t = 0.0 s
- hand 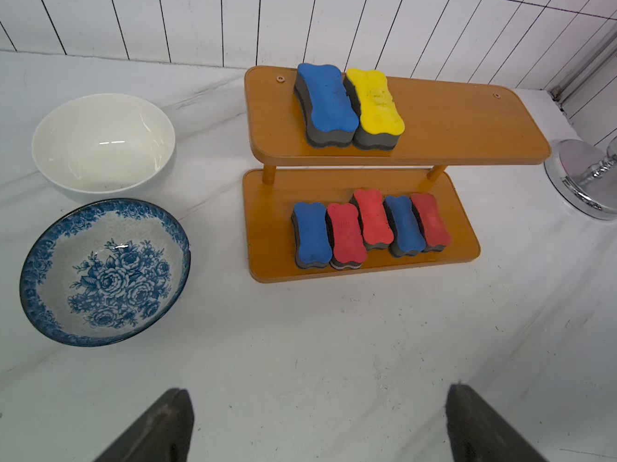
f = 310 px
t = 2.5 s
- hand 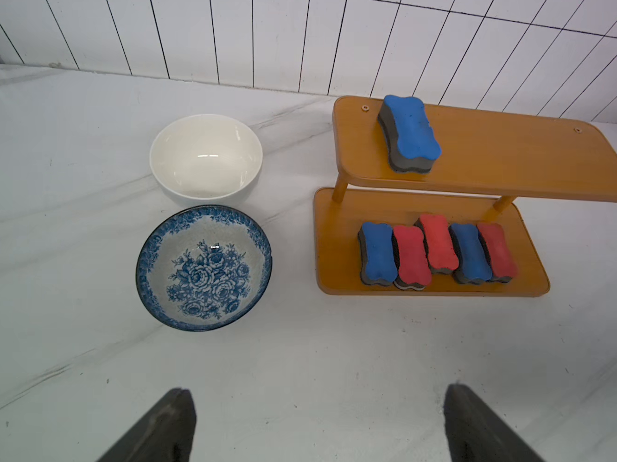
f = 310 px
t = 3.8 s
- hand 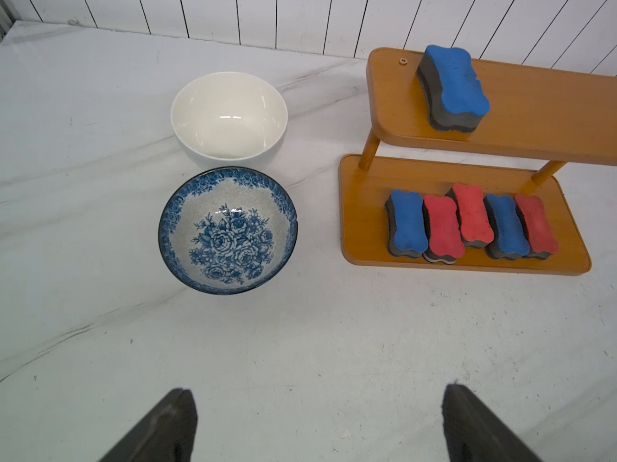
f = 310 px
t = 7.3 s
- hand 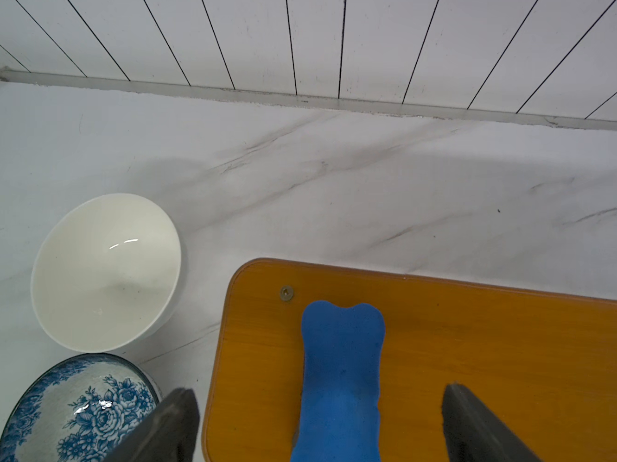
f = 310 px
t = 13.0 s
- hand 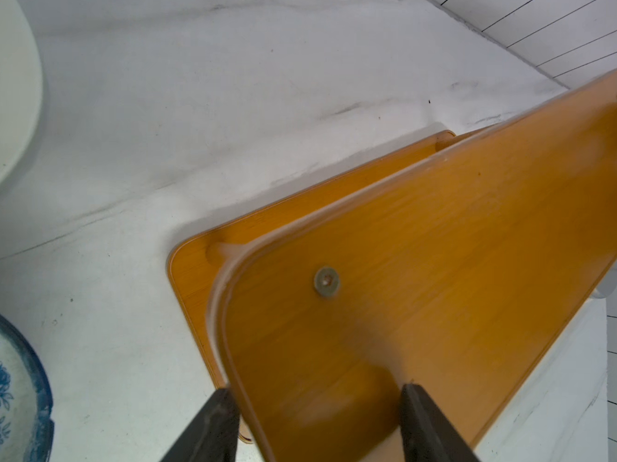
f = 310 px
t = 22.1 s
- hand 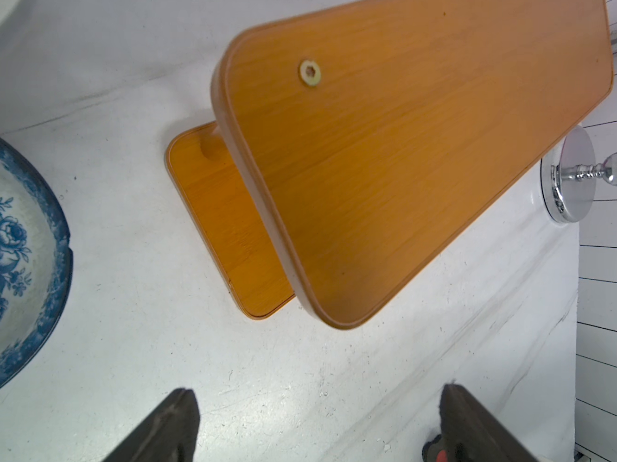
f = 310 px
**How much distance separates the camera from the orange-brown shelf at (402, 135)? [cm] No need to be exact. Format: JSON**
{"answer_cm": 12}

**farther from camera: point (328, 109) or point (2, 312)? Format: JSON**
{"answer": "point (2, 312)"}

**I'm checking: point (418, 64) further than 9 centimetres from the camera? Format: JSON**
{"answer": true}

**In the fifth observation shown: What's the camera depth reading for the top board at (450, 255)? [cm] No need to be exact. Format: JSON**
{"answer_cm": 11}

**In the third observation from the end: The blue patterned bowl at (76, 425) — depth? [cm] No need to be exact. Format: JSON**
{"answer_cm": 27}

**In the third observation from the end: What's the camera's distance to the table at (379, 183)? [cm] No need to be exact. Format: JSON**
{"answer_cm": 33}

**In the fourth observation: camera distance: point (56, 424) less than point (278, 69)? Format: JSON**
{"answer": true}

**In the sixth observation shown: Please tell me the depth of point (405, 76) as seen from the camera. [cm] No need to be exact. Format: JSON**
{"answer_cm": 12}

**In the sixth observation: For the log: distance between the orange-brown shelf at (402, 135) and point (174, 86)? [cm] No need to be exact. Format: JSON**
{"answer_cm": 16}

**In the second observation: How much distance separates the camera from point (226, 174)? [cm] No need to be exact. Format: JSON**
{"answer_cm": 39}

